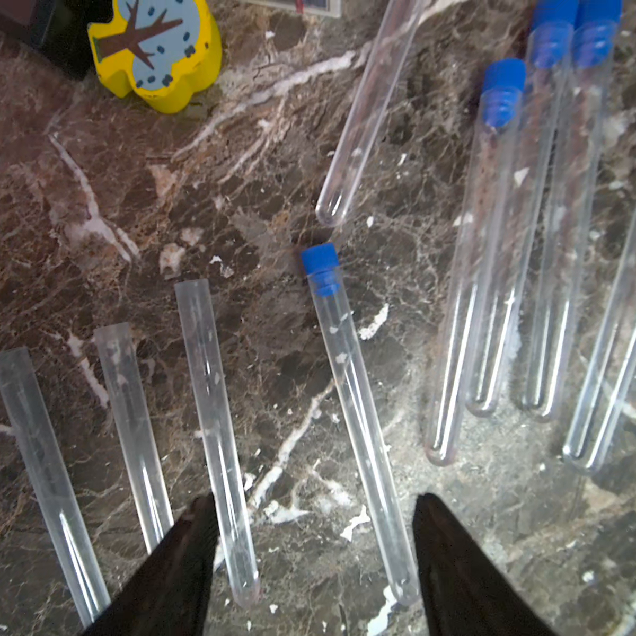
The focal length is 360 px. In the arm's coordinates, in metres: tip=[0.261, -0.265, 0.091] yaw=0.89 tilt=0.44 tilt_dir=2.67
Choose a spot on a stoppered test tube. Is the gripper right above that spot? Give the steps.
Stoppered test tube: at (351, 396)
Going straight down, the gripper lands at: (326, 414)
Error right in the image ≈ 0.012 m
Error up in the image ≈ 0.009 m
Image right, in the arm's axes = (cos(yaw), sin(yaw)) = (cos(0.89), sin(0.89)) = (0.629, 0.777)
Image up, in the arm's axes = (-sin(yaw), cos(yaw)) = (-0.777, 0.629)
Move = error right · image right + error up · image up = 0.012 · (0.629, 0.777) + 0.009 · (-0.777, 0.629) = (0.001, 0.015) m
Goal = tip + move = (0.261, -0.265) + (0.001, 0.015) = (0.262, -0.250) m
Distance to move = √(0.001² + 0.015²) = 0.015 m
Lined up (within 0.02 m)? 0.015 < 0.02, so yes
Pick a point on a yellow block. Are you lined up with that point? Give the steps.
Yellow block: at (163, 88)
Going straight down, the gripper lands at: (326, 414)
Error right in the image ≈ -0.068 m
Error up in the image ≈ 0.138 m
Image right, in the arm's axes = (cos(yaw), sin(yaw)) = (cos(0.89), sin(0.89)) = (0.629, 0.777)
Image up, in the arm's axes = (-sin(yaw), cos(yaw)) = (-0.777, 0.629)
Move = error right · image right + error up · image up = -0.068 · (0.629, 0.777) + 0.138 · (-0.777, 0.629) = (-0.150, 0.034) m
Goal = tip + move = (0.261, -0.265) + (-0.150, 0.034) = (0.111, -0.231) m
Distance to move = √((-0.150)² + 0.034²) = 0.154 m
Lined up (within 0.02 m)? 0.154 ≥ 0.02, so no
